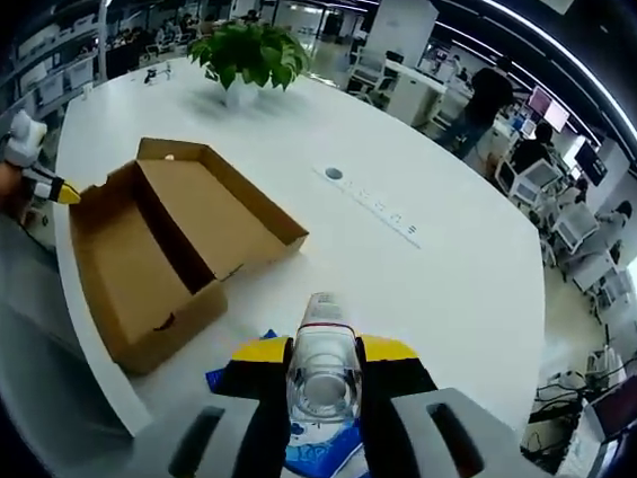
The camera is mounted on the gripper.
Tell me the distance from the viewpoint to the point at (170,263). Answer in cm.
30.8

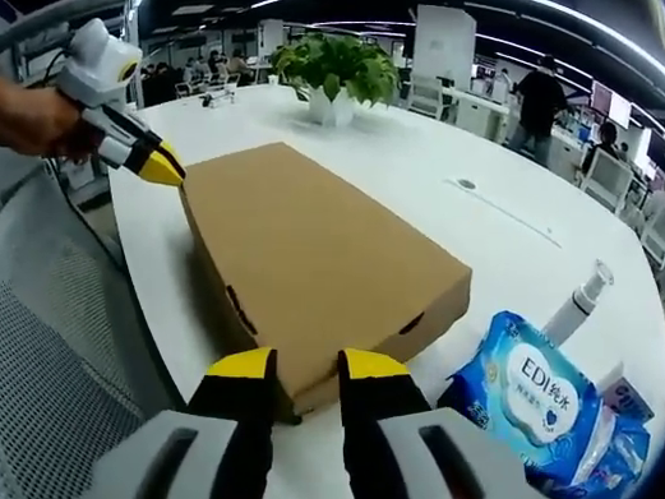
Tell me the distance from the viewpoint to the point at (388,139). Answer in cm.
69.4

